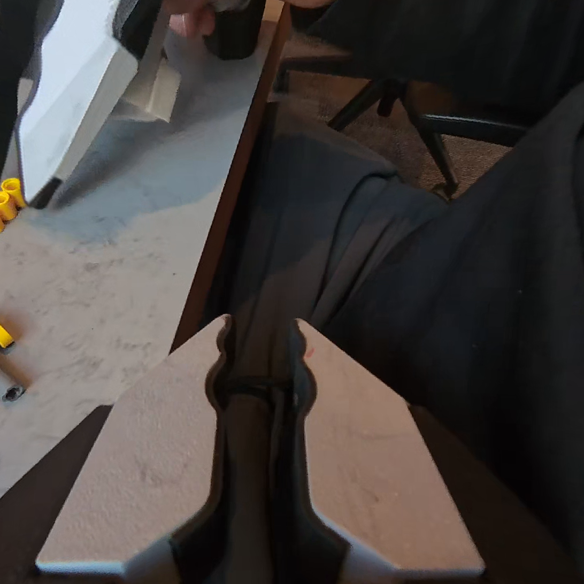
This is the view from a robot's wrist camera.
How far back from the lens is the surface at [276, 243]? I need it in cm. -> approx. 28.7 centimetres
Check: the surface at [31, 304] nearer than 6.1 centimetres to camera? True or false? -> false
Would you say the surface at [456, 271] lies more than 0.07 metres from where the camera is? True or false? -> true
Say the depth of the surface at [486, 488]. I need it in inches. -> approx. 2.9 inches
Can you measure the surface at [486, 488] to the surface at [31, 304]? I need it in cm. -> approx. 14.8 centimetres
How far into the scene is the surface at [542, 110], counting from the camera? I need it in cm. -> approx. 30.4 centimetres
